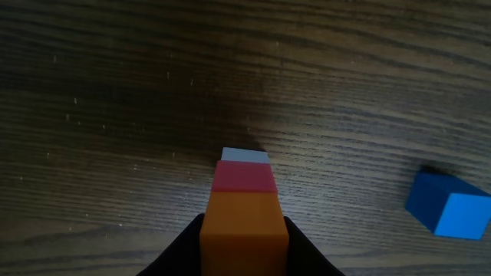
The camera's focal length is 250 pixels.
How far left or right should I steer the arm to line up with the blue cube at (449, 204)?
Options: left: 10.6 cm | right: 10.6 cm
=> right: 10.6 cm
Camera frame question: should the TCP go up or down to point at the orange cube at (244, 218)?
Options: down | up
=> up
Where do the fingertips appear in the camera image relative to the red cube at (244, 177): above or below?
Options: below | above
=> below
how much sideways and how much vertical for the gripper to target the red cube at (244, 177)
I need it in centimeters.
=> Right: 0.1 cm / up: 1.3 cm.
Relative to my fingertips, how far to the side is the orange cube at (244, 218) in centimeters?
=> Right: 0.2 cm.
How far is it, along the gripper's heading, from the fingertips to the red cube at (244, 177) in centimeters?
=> 1.6 cm.
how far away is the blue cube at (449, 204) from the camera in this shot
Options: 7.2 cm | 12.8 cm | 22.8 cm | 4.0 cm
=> 12.8 cm
